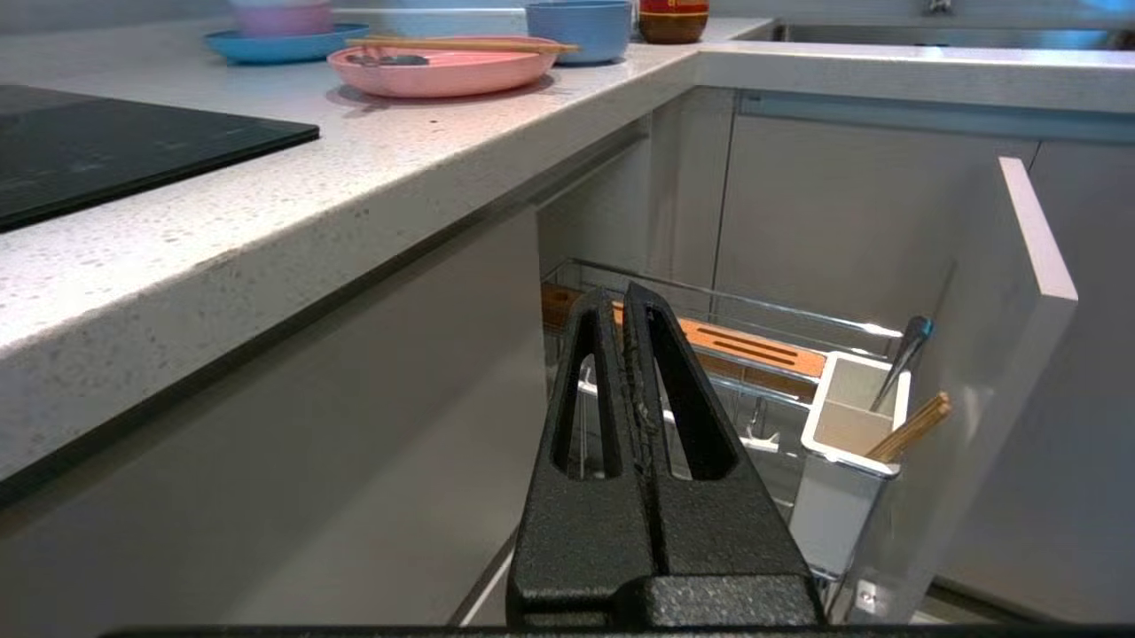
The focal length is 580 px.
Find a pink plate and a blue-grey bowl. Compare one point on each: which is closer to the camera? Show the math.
Pink plate: at (443, 75), depth ≈ 44.0 cm
Blue-grey bowl: at (577, 30), depth ≈ 56.3 cm
Compare the depths: 44.0 < 56.3
Closer: pink plate
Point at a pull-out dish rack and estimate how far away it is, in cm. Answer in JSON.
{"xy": [726, 303], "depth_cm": 83.3}
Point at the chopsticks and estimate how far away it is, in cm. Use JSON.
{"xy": [461, 43], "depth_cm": 55.7}
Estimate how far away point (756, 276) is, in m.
0.792
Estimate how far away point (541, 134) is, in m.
0.412
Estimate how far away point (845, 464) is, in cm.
48.1
